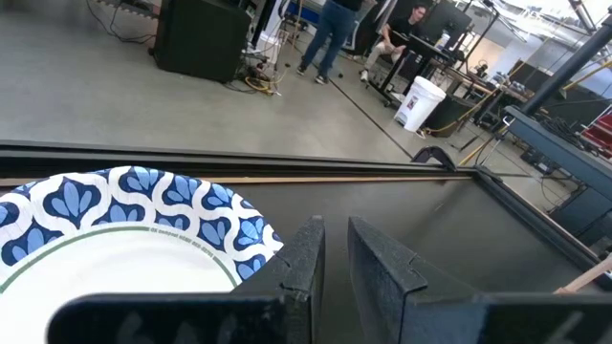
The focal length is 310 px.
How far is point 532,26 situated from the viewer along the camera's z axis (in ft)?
13.088

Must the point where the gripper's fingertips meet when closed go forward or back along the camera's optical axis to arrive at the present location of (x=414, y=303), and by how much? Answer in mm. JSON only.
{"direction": "back", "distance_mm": 53}

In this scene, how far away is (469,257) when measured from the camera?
0.422m

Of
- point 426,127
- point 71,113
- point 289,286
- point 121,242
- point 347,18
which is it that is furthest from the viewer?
point 426,127

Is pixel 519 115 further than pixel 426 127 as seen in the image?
No

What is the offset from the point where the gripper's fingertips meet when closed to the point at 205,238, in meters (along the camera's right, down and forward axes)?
(-0.093, 0.031, 0.137)

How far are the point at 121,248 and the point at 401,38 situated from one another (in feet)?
12.949

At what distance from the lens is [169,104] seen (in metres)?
1.827

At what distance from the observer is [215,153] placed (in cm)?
32.5

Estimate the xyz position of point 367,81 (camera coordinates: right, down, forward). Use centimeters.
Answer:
(80.4, -128.5, 424.4)

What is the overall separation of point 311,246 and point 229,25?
2356mm

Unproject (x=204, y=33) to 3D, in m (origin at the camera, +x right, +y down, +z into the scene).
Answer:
(-0.706, -0.953, 2.072)

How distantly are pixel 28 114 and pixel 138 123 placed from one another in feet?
1.366

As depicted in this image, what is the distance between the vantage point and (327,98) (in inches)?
126.03

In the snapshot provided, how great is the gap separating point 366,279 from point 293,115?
249.0 cm

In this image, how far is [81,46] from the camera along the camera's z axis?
75.20 inches

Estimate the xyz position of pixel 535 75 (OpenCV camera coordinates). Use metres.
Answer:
(2.877, -1.265, 3.899)

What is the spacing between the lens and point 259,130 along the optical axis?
207.3cm

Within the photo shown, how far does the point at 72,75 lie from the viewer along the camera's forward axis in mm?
1631

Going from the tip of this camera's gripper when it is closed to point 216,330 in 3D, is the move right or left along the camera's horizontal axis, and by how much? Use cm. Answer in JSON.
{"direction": "left", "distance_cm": 2.1}

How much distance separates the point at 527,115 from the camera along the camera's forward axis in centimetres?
105.6

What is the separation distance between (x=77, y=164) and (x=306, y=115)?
96.76 inches

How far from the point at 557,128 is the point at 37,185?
1.306m

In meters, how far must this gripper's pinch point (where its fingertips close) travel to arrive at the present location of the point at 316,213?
0.241

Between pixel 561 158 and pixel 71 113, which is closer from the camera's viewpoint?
pixel 561 158

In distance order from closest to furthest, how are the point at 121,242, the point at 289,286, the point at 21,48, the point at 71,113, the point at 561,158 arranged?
the point at 289,286 < the point at 121,242 < the point at 561,158 < the point at 71,113 < the point at 21,48

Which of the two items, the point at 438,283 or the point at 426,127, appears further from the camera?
the point at 426,127
